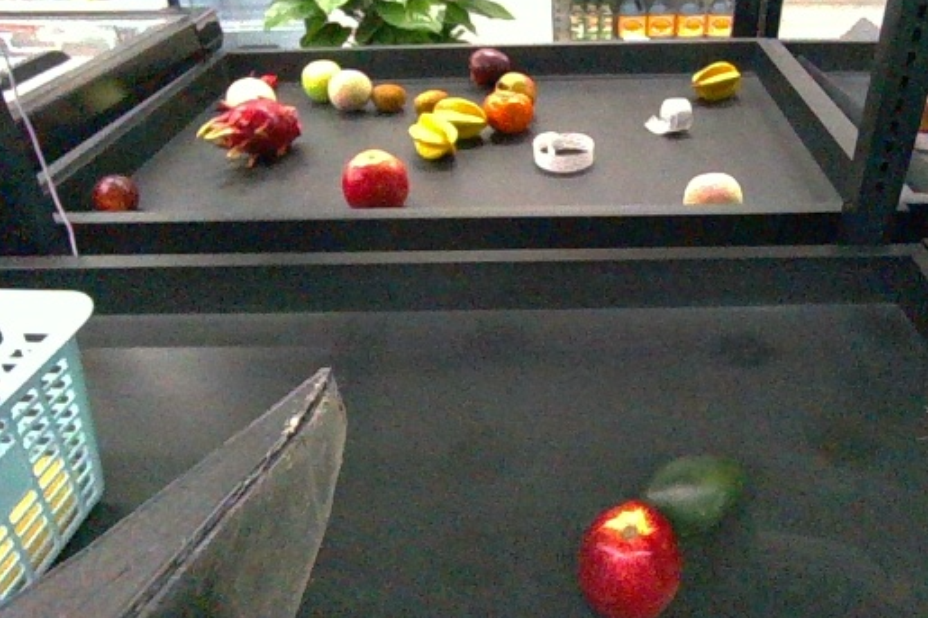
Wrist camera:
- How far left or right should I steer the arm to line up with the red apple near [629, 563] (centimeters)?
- 3.7 cm right.
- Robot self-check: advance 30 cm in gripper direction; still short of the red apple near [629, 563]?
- Nope.
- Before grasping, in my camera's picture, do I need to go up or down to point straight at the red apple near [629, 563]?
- Down.
